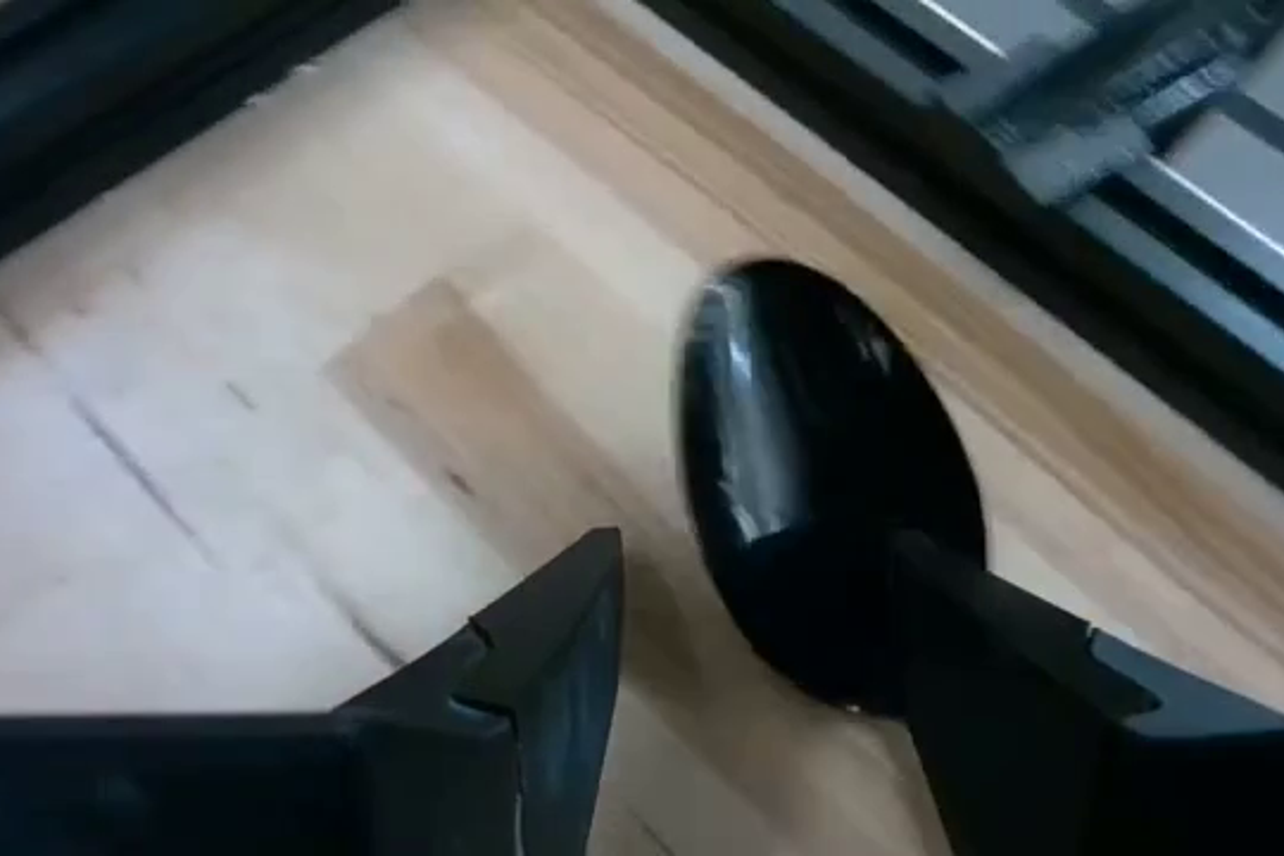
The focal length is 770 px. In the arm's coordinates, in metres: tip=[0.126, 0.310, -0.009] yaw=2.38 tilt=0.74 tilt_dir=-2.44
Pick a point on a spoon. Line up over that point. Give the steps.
Spoon: pixel (826, 476)
Where the gripper would land: (768, 572)
Error right in the image ≈ 0.009 m
Error up in the image ≈ 0.014 m
Image right, in the arm's axes = (cos(yaw), sin(yaw)) = (cos(2.38), sin(2.38)) = (-0.724, 0.690)
Image up, in the arm's axes = (-sin(yaw), cos(yaw)) = (-0.690, -0.724)
Move = error right × image right + error up × image up = 0.009 × (-0.724, 0.690) + 0.014 × (-0.690, -0.724) = (-0.016, -0.004) m
New position = tip + move = (0.126, 0.310) + (-0.016, -0.004) = (0.110, 0.306) m
Distance to move = √((-0.016)² + (-0.004)²) = 0.016 m
Lined up already (within 0.02 m)? 0.016 < 0.02, so yes
